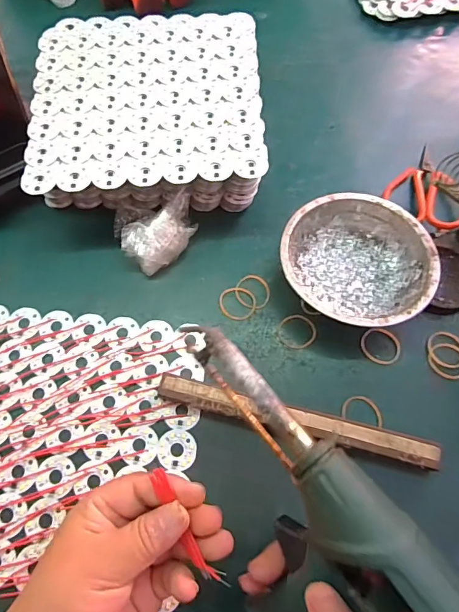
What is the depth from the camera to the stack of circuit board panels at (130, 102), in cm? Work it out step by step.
Edge pixels: (27, 129), (265, 128)
Real size across the view ≈ 24.9 cm
Size in the image = √((265 − 27)² + (129 − 128)²) = 238 px
Focal length ≈ 410 px
Depth = focal length × real size / size in the image = 410 × 24.9 / 238 = 42.9 cm
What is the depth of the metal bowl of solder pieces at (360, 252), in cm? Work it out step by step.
Edge pixels: (279, 260), (439, 260)
Real size across the view ≈ 14.2 cm
Size in the image = 439 − 279 = 160 px
Depth = focal length × real size / size in the image = 410 × 14.2 / 160 = 36.4 cm
